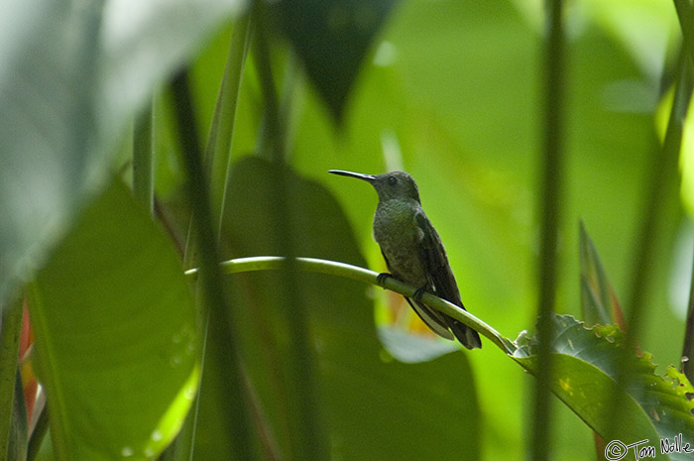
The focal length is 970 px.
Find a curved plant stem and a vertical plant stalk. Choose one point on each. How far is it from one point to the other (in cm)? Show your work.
Curved plant stem: at (367, 280), depth ≈ 49.3 cm
Vertical plant stalk: at (227, 117), depth ≈ 49.6 cm
Offset in the image plane ≈ 11.0 cm
Depth offset = 49.6 - 49.3 = 0.3 cm
Straight-line distance = √(offset in the image plane² + depth offset²) = √(11.0² + 0.3²) = 11.0 cm
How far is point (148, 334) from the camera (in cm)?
46.5
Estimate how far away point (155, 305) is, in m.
0.462
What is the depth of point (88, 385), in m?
0.465
